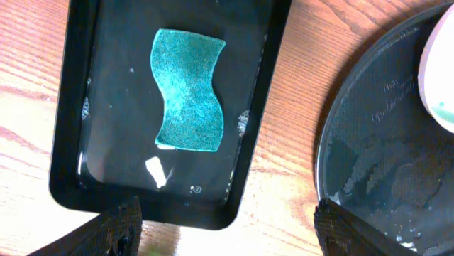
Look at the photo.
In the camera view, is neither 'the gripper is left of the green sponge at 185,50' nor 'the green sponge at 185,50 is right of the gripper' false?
no
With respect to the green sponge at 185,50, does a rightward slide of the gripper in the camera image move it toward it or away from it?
away from it
